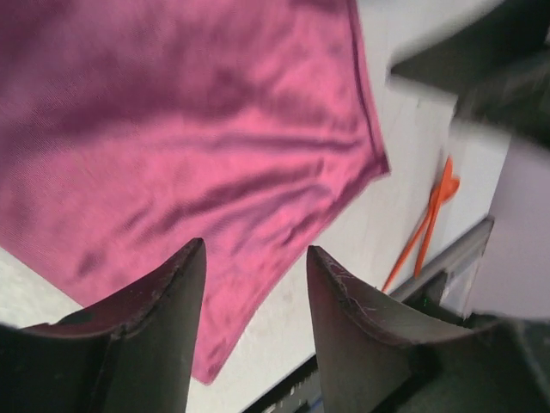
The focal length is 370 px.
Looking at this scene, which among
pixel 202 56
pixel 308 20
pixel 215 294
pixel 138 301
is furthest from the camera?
pixel 215 294

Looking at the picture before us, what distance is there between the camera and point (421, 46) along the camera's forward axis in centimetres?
20.3

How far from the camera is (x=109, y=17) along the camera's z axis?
14.9cm

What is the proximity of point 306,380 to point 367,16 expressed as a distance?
36.1 cm

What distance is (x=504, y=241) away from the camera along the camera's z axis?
0.755 m

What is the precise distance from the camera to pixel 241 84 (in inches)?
8.22

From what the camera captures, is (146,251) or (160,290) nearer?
(160,290)

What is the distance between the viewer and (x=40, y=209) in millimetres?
157

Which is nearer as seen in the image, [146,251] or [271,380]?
[146,251]

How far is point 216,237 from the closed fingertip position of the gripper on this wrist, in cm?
9.0

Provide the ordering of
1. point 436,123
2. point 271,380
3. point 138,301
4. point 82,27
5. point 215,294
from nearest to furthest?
point 138,301
point 82,27
point 215,294
point 271,380
point 436,123

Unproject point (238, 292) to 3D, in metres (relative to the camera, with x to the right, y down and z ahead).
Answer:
(-0.027, 0.062, 0.267)

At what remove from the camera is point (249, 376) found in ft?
1.081

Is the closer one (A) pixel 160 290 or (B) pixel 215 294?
(A) pixel 160 290

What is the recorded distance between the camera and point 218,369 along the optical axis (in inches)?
10.87

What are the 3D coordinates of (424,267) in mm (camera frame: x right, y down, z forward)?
(226, 92, 570)

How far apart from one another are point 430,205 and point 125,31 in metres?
0.426

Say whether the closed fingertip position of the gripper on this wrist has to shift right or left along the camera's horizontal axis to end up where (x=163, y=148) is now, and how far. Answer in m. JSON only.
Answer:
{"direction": "left", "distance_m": 0.049}

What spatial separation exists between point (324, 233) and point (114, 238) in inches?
7.56

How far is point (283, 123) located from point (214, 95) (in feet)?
0.190

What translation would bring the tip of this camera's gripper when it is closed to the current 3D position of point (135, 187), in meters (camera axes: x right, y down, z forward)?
(-0.063, -0.028, 0.036)

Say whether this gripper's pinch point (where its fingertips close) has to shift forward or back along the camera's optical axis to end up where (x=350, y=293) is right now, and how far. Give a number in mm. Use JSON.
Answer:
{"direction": "back", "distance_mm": 57}

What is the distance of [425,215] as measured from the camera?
490 millimetres

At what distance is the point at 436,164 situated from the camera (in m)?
0.455

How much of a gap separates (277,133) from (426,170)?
0.268 m

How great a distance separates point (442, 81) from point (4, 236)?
0.234 m

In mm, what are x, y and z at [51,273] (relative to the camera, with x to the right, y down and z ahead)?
(-107, 32, 170)
